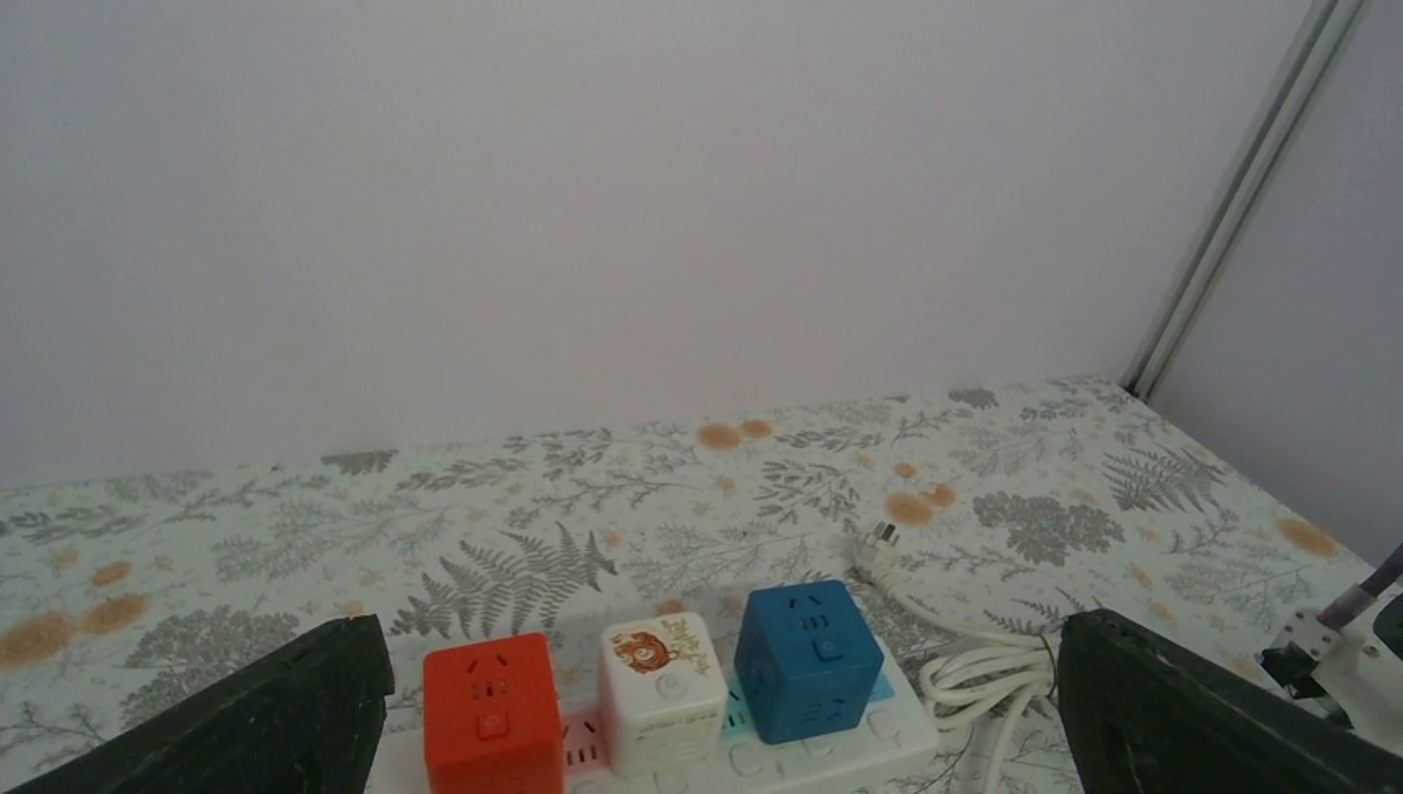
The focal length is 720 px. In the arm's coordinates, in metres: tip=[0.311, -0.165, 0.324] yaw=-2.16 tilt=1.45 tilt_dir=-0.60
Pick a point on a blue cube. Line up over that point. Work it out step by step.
Blue cube: pixel (806, 649)
Where the gripper would land: below the image
Error right in the image ≈ 0.074 m
Error up in the image ≈ 0.183 m
Image right, in the arm's axes = (cos(yaw), sin(yaw)) = (cos(-2.16), sin(-2.16)) = (-0.556, -0.831)
Image up, in the arm's axes = (-sin(yaw), cos(yaw)) = (0.831, -0.556)
Move = error right × image right + error up × image up = 0.074 × (-0.556, -0.831) + 0.183 × (0.831, -0.556) = (0.111, -0.163) m
New position = tip + move = (0.311, -0.165) + (0.111, -0.163) = (0.422, -0.328) m
Length of the move = √(0.111² + (-0.163)²) = 0.197 m
Lined up before the move (within 0.02 m)? 0.197 ≥ 0.02, so no
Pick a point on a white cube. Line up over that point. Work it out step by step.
White cube: pixel (664, 690)
Where the gripper would land: below the image
Error right in the image ≈ 0.002 m
Error up in the image ≈ 0.154 m
Image right, in the arm's axes = (cos(yaw), sin(yaw)) = (cos(-2.16), sin(-2.16)) = (-0.556, -0.831)
Image up, in the arm's axes = (-sin(yaw), cos(yaw)) = (0.831, -0.556)
Move = error right × image right + error up × image up = 0.002 × (-0.556, -0.831) + 0.154 × (0.831, -0.556) = (0.127, -0.087) m
New position = tip + move = (0.311, -0.165) + (0.127, -0.087) = (0.438, -0.252) m
Length of the move = √(0.127² + (-0.087)²) = 0.154 m
Lined up before the move (within 0.02 m)? 0.154 ≥ 0.02, so no
